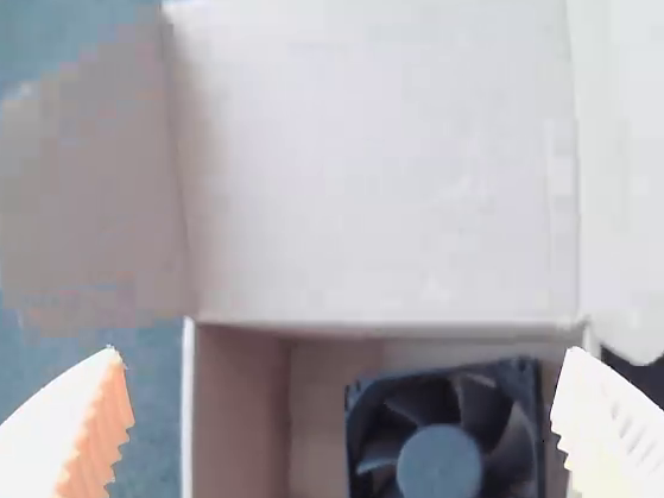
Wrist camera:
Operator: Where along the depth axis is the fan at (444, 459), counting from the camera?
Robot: The fan at (444, 459) sits about 11 inches away.
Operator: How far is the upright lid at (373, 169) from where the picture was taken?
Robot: Maybe 9 inches.
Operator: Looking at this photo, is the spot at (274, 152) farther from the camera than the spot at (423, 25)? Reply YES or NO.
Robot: YES
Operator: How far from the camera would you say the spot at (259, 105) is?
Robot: I'd estimate 9 inches.
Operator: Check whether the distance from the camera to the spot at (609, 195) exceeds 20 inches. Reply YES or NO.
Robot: NO
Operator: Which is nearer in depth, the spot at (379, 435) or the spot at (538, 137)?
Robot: The spot at (538, 137) is closer.
